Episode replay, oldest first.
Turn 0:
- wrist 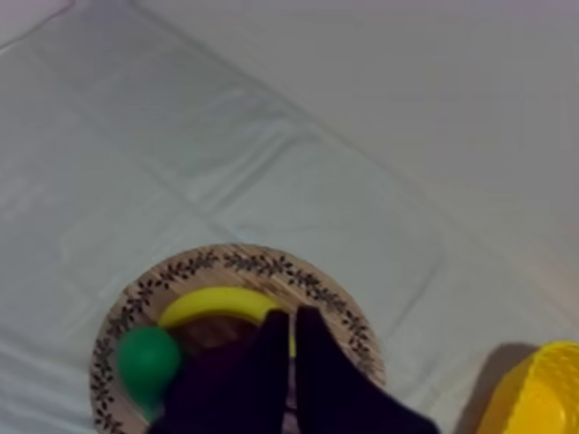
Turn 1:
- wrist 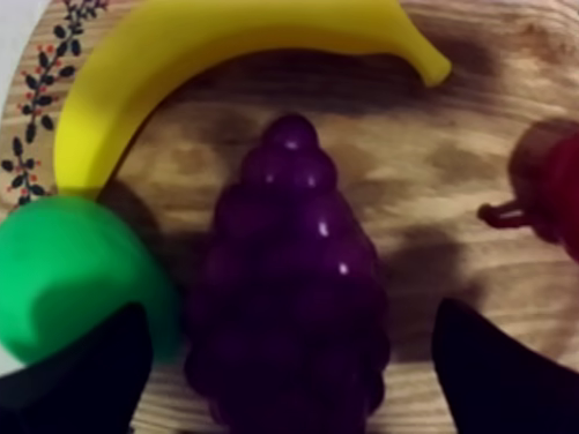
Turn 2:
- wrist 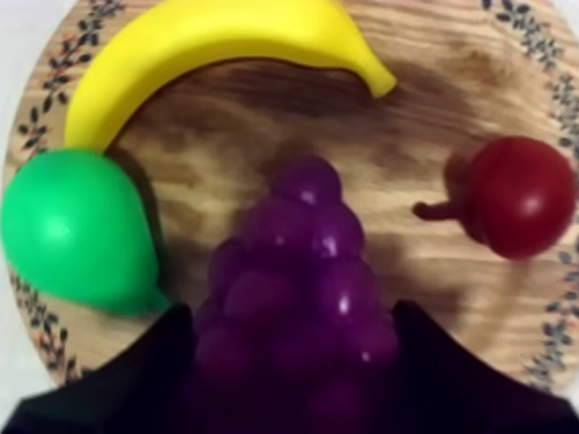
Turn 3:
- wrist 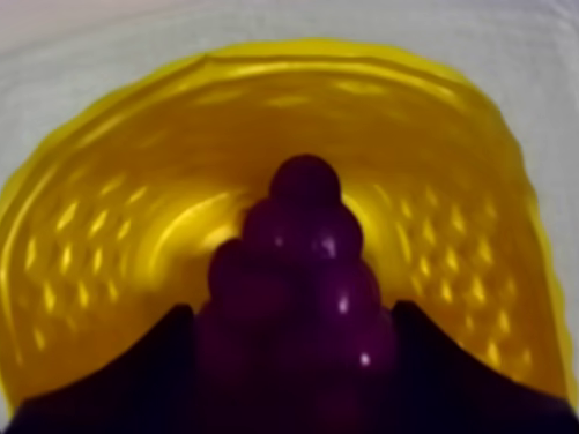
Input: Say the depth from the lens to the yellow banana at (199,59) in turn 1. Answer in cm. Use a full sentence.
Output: The distance from the camera to the yellow banana at (199,59) in turn 1 is 13.9 cm.
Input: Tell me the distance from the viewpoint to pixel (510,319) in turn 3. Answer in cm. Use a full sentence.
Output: Pixel (510,319) in turn 3 appears at a camera distance of 15.1 cm.
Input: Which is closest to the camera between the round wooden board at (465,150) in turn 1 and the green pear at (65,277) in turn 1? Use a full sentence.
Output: Measured from the camera, the closer of the round wooden board at (465,150) in turn 1 and the green pear at (65,277) in turn 1 is the green pear.
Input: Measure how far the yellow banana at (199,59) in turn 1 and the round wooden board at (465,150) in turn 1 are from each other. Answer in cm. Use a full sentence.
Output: The yellow banana at (199,59) in turn 1 and the round wooden board at (465,150) in turn 1 sit about 9.9 cm from each other.
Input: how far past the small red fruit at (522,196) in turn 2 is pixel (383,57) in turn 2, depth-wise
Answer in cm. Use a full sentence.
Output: The distance from the camera to pixel (383,57) in turn 2 minus the distance to the small red fruit at (522,196) in turn 2 comes out to 4.3 cm.
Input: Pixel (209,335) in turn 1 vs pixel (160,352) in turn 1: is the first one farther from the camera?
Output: No
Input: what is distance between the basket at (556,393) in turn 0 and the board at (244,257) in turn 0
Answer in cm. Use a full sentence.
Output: The board at (244,257) in turn 0 lies at a distance from the basket at (556,393) in turn 0 of about 42.1 cm.
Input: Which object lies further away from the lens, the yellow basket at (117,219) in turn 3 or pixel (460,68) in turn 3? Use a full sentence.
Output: From the camera's viewpoint, the farther of the yellow basket at (117,219) in turn 3 and pixel (460,68) in turn 3 is pixel (460,68) in turn 3.
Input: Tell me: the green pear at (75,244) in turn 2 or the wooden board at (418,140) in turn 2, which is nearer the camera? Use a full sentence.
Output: When the green pear at (75,244) in turn 2 and the wooden board at (418,140) in turn 2 are compared by distance to the camera, the closer is the green pear.
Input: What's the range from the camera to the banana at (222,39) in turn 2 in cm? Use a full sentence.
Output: In camera coordinates, the banana at (222,39) in turn 2 has a depth of 16.6 cm.
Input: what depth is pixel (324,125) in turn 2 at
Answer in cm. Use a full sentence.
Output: Pixel (324,125) in turn 2 has a depth from the camera of 19.0 cm.
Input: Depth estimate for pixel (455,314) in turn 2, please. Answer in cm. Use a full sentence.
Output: The camera sees pixel (455,314) in turn 2 at a depth of 18.5 cm.
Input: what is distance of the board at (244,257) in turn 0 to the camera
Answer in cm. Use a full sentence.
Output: Relative to the camera, the board at (244,257) in turn 0 sits at a depth of 49.5 cm.
